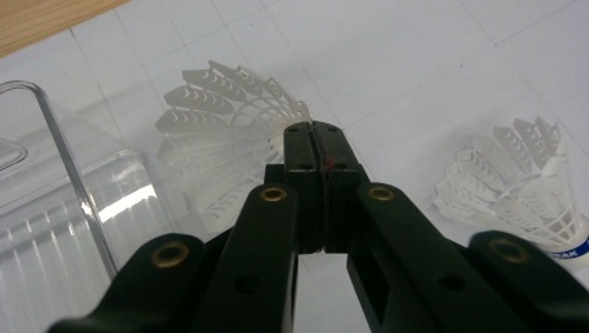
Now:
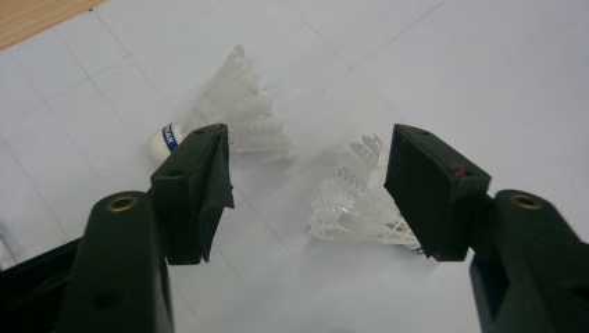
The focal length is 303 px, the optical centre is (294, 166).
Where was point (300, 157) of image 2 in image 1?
[429, 133]
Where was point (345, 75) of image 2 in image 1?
[487, 52]
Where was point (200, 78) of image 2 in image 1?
[332, 38]
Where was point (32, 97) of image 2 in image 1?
[174, 40]
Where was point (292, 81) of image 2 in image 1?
[428, 51]
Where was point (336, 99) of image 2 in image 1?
[474, 77]
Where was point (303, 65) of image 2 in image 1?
[441, 36]
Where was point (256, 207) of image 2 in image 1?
[378, 177]
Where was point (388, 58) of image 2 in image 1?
[539, 38]
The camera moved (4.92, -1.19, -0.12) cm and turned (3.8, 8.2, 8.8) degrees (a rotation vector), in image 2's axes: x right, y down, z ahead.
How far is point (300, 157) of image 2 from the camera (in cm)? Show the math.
Match in image 1: (429, 133)
Lens distortion: small
Without the rotation = (429, 133) rotated by (-3.8, -8.2, -8.8) degrees = (375, 138)
Shift in x = 375 - 300 = 75 px
Pixels from centre = 375 - 294 = 81 px
Depth = (focal length × move right - pixels from centre × move ahead) / shift = (303 × 4.92 - 81 × (-0.12)) / 75 = (1490.76 - (-9.72)) / 75 = 1500.48 / 75 = 20.0 cm
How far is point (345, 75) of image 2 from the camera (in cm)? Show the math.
Match in image 1: (487, 52)
Lens distortion: small
Without the rotation = (487, 52) rotated by (-3.8, -8.2, -8.8) degrees = (411, 59)
Shift in x = 411 - 345 = 66 px
Pixels from centre = 411 - 294 = 117 px
Depth = (focal length × move right - pixels from centre × move ahead) / shift = (303 × 4.92 - 117 × (-0.12)) / 66 = (1490.76 - (-14.04)) / 66 = 1504.8 / 66 = 22.8 cm
